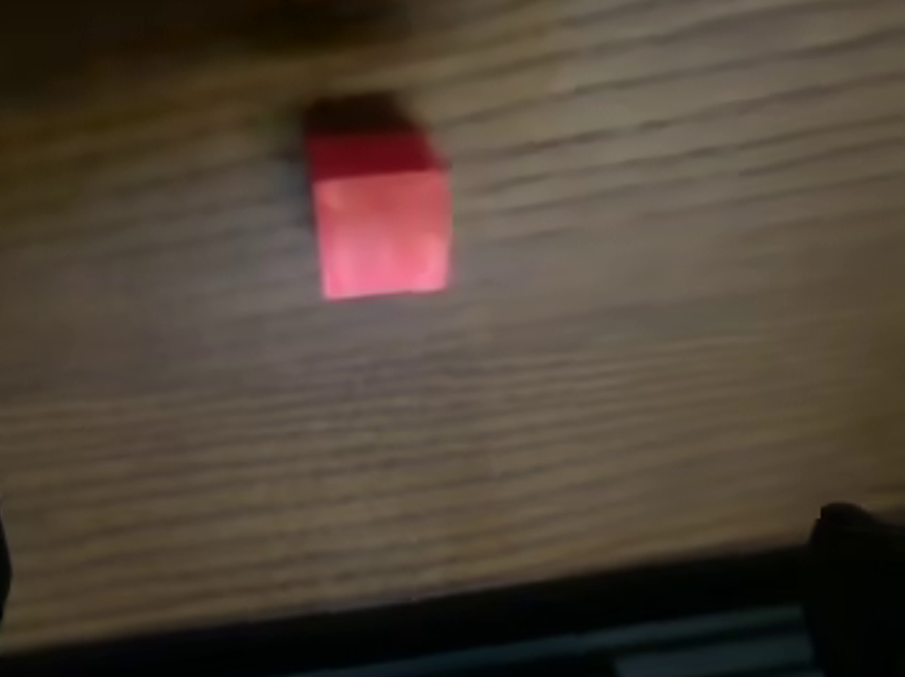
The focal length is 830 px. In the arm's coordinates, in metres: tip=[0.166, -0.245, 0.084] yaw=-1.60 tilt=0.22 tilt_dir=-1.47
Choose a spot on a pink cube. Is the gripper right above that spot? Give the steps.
Pink cube: pixel (379, 223)
Spot straight below the gripper: (339, 284)
Gap right in the image ≈ 0.008 m
Gap up in the image ≈ 0.012 m
Image right, in the arm's axes = (cos(yaw), sin(yaw)) = (cos(-1.60), sin(-1.60)) = (-0.029, -1.000)
Image up, in the arm's axes = (-sin(yaw), cos(yaw)) = (1.000, -0.029)
Move = gap right · image right + gap up · image up = 0.008 · (-0.029, -1.000) + 0.012 · (1.000, -0.029) = (0.012, -0.008) m
New position = tip + move = (0.166, -0.245) + (0.012, -0.008) = (0.178, -0.253) m
Length of the move = √(0.012² + (-0.008)²) = 0.014 m
Lined up (within 0.02 m)? 0.014 < 0.02, so yes
